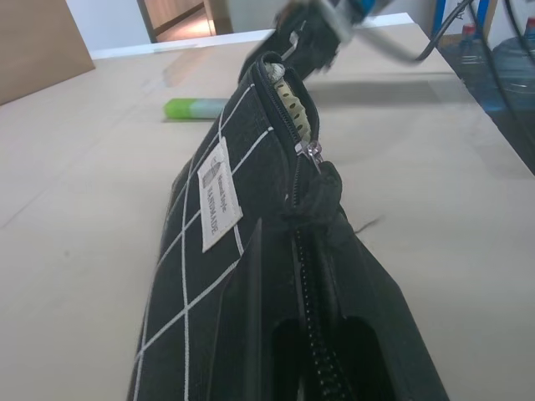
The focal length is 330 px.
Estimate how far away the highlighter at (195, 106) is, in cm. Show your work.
Actual span ≈ 2.2 cm
Edges: (195, 98), (195, 119)
Span in pixels = 119 - 98 = 21 px
Depth = focal length * actual span / span in pixels = 330 * 2.2 / 21 = 34.6 cm
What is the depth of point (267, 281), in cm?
6.4
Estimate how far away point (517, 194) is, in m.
0.20
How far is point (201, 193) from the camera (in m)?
0.16
